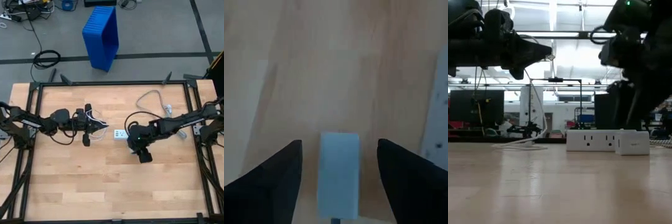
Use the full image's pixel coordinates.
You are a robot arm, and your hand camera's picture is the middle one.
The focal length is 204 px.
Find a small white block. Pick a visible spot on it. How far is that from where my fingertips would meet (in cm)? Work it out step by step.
Where the fingertips would meet: pixel (340, 147), depth ≈ 10.9 cm
Small white block: pixel (338, 168), depth ≈ 10.8 cm
Forward = object depth - fingertip depth = 10.8 - 10.9 = -0.1 cm
Right of the fingertips ≈ -0.1 cm
Down from the fingertips ≈ 1.1 cm
Total distance = √(forward² + right² + down²) = √((-0.1)² + (-0.1)² + 1.1²) = 1.1 cm
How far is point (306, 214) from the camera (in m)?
0.139
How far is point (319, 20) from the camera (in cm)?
16.2
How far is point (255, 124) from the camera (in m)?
0.151
